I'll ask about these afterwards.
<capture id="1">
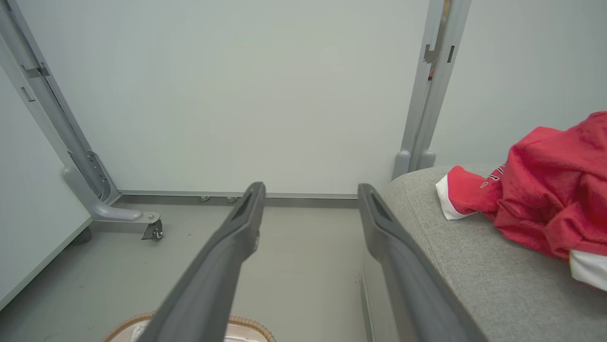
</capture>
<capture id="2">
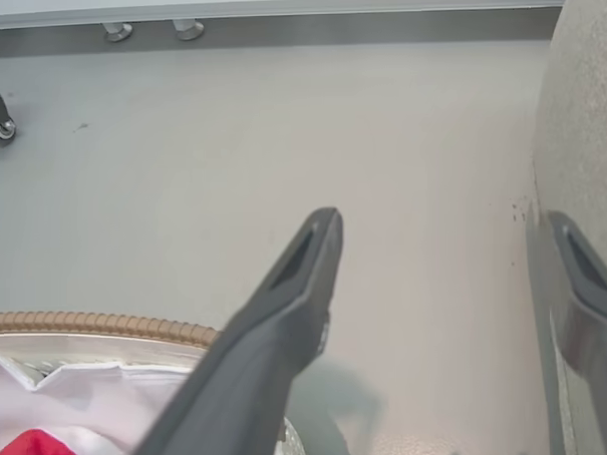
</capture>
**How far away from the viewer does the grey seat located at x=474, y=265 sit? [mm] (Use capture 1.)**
231

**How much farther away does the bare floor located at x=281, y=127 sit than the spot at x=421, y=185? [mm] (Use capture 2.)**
92

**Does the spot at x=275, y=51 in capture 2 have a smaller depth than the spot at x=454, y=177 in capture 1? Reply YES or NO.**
NO

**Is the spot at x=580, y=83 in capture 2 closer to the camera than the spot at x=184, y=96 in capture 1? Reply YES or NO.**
YES

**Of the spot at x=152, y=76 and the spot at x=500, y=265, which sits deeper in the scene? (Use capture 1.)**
spot at x=152, y=76

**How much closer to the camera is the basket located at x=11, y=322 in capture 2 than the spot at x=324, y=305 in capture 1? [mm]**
202

